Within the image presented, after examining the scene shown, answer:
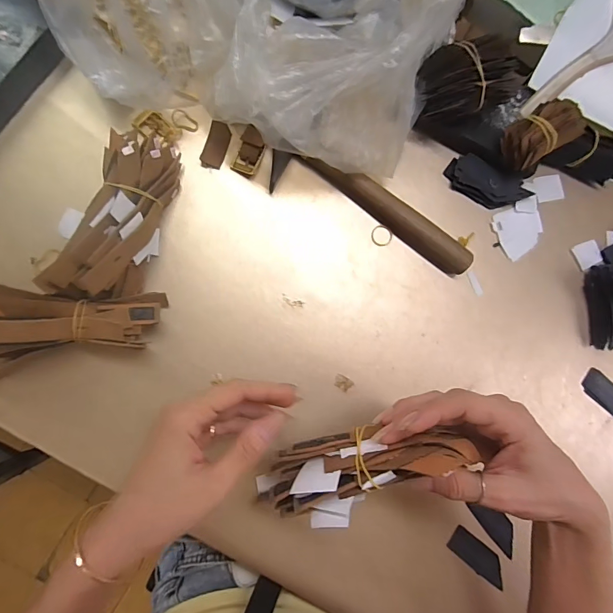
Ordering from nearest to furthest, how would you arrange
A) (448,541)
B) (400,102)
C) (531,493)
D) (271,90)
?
(531,493) < (271,90) < (400,102) < (448,541)

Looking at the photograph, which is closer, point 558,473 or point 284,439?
point 558,473

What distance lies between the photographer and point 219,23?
0.953 ft

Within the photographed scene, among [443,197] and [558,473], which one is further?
[443,197]

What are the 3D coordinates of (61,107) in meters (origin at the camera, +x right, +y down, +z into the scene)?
(-0.207, -0.168, 0.327)

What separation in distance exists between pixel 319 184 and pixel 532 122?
0.647 feet

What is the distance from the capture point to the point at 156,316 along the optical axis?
30.4 centimetres

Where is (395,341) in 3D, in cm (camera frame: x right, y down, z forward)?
(8.3, 3.3, 35.8)

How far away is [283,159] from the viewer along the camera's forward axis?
34.3 cm

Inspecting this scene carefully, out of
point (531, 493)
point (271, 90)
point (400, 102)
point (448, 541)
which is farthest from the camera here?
point (448, 541)

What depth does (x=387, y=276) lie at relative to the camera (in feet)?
1.190

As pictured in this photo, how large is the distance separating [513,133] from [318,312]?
240mm

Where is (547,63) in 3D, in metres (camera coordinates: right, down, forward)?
(0.235, -0.236, 0.375)

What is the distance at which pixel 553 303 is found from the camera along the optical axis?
38.5 centimetres

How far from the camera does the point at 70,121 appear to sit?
32.8 cm

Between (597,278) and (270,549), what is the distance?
395 millimetres

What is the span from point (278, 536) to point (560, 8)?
1.846 ft

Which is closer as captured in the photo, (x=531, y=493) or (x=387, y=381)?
(x=531, y=493)

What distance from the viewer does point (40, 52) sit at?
317 mm

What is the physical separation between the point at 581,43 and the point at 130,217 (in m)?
0.452

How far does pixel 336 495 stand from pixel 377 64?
0.975 ft

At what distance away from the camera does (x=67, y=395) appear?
0.309 meters

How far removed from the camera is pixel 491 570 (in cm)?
34.9
